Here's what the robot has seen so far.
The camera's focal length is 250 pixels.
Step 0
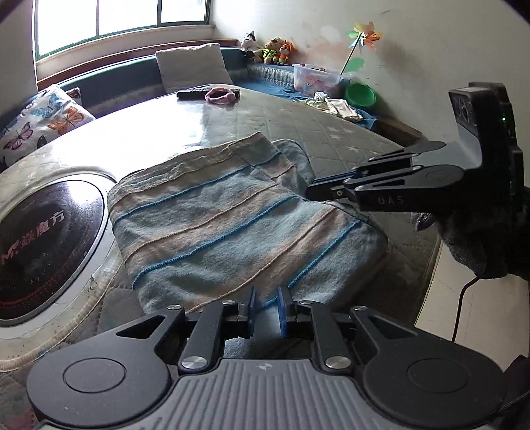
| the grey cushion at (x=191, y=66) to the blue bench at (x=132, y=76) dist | 0.5 meters. |
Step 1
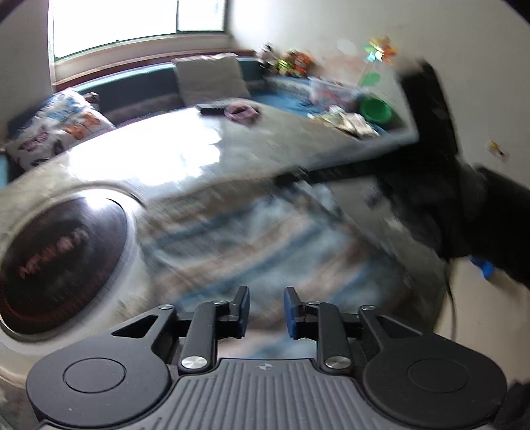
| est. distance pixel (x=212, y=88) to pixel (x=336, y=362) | 2.1 meters. |
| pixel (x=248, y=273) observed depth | 0.2 meters. |
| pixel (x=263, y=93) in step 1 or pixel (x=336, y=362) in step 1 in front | Pixel (x=336, y=362) in step 1. |
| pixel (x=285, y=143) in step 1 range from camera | 0.4 meters. |
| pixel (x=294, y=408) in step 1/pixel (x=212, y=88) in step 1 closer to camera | Pixel (x=294, y=408) in step 1. |
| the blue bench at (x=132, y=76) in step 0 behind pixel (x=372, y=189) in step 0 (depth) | 1.2 meters. |
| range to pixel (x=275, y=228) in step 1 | 0.2 meters. |
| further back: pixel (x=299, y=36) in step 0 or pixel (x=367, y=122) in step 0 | Pixel (x=299, y=36) in step 0. |
